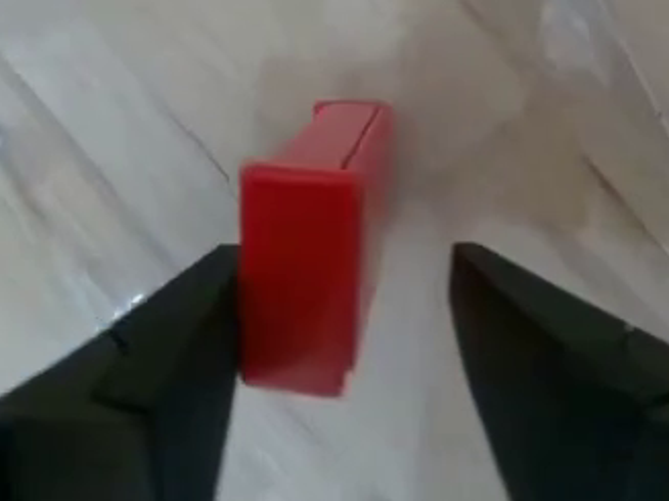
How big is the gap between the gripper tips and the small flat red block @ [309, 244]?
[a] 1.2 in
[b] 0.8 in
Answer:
b
